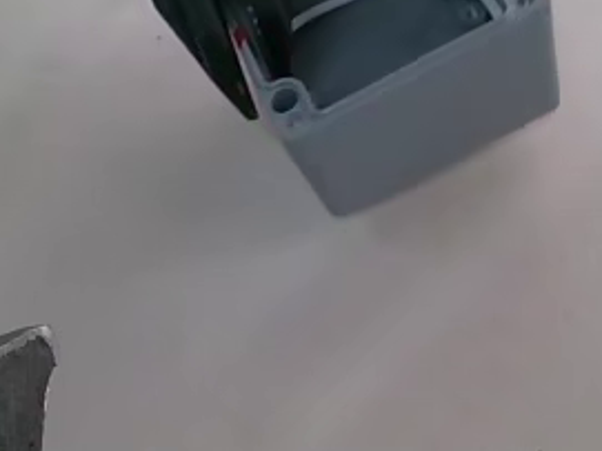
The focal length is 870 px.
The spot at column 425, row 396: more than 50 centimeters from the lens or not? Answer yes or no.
no

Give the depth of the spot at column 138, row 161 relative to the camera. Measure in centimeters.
28.1

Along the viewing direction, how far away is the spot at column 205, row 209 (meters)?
0.263

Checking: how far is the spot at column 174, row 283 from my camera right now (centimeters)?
25.4

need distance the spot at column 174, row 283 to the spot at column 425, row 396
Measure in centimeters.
8.1

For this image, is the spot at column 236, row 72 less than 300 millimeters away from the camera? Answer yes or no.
yes

